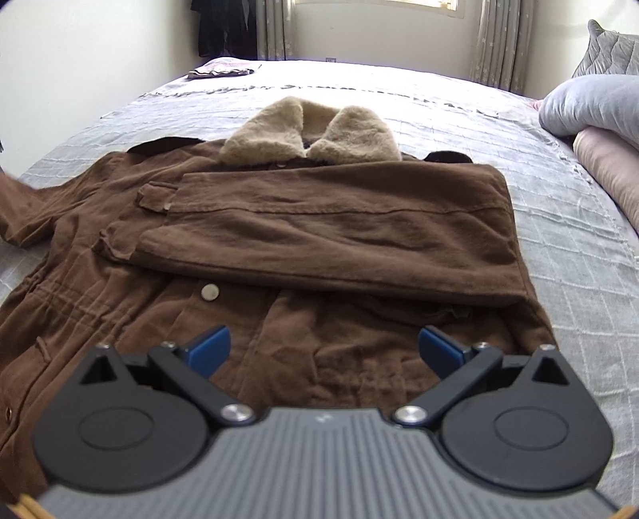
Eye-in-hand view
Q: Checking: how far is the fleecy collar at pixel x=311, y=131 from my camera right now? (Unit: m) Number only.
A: 0.470
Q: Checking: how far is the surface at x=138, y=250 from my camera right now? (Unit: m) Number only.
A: 0.247
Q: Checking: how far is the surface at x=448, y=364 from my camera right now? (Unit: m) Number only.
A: 0.098
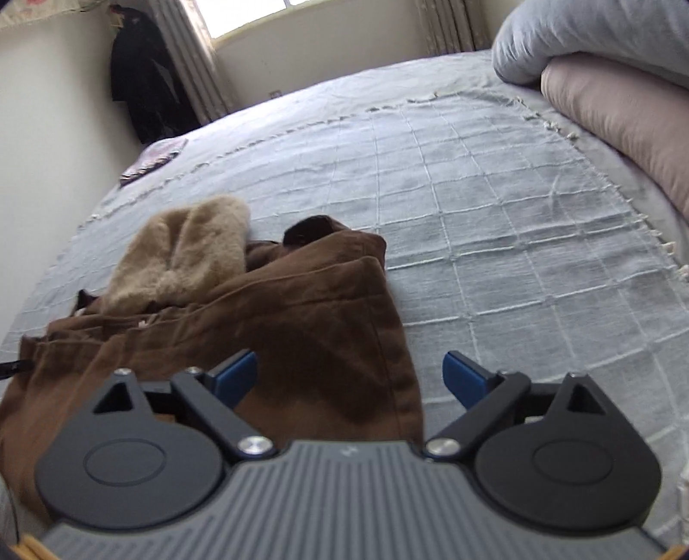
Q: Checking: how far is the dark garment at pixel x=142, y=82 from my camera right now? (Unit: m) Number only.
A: 1.602
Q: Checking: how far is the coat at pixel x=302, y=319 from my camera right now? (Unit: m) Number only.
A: 0.222
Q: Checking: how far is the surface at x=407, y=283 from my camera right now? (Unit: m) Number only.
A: 0.285
